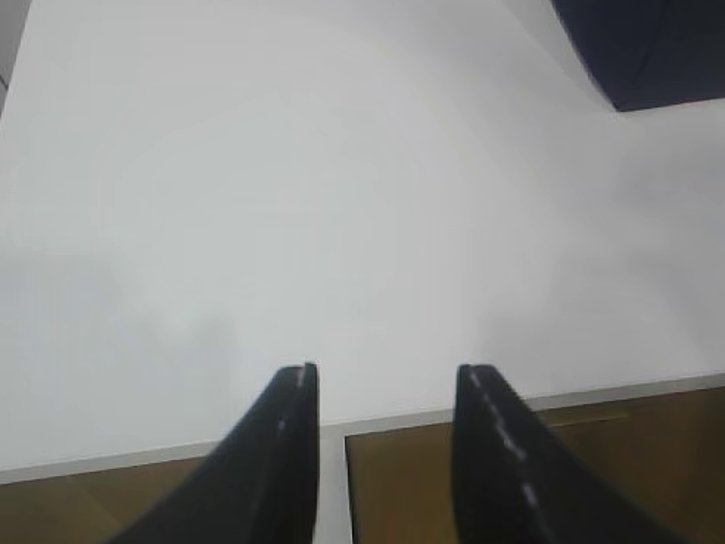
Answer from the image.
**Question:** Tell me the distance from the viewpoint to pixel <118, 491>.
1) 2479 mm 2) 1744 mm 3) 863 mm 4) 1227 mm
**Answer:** 3)

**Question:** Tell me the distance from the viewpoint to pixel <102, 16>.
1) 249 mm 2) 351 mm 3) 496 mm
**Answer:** 3)

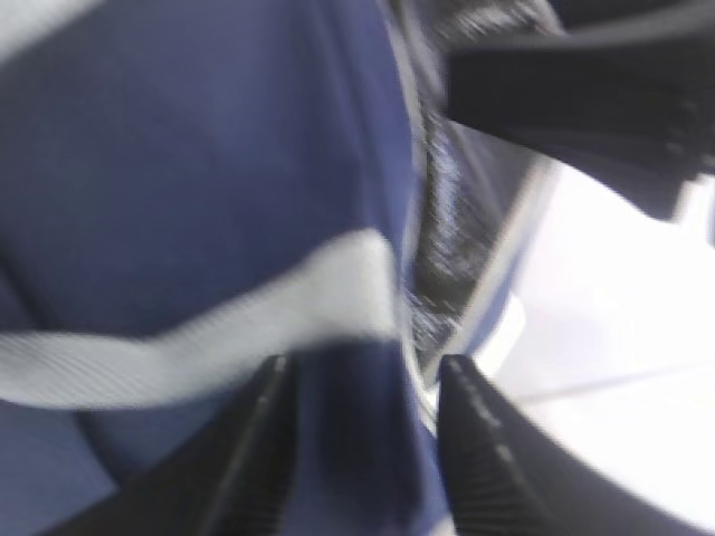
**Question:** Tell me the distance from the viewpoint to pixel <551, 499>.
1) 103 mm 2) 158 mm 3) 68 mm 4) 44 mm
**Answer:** 3)

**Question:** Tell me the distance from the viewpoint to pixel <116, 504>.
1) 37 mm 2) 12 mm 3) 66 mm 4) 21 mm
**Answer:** 3)

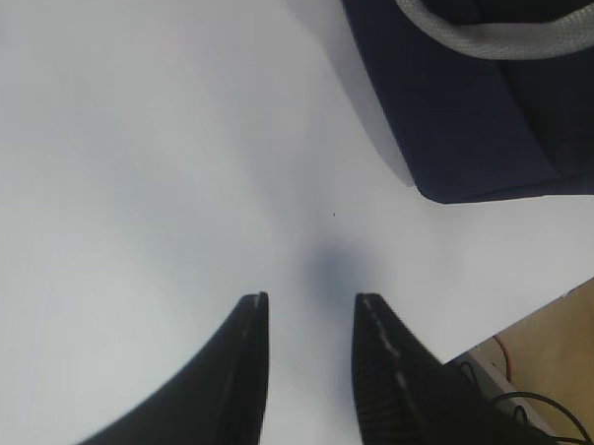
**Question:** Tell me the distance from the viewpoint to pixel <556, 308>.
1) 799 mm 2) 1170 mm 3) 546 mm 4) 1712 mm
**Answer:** 2)

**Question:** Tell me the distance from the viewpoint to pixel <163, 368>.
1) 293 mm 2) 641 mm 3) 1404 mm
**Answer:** 1)

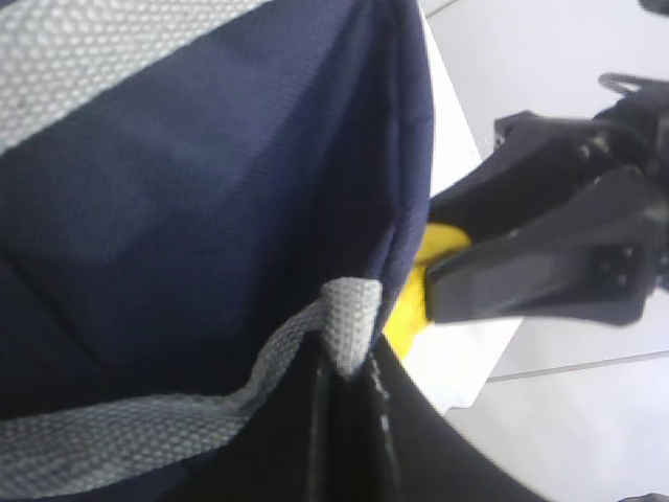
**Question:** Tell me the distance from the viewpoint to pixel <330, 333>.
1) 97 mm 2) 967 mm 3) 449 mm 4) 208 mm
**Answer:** 1)

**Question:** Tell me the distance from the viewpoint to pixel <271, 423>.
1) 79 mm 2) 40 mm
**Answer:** 1)

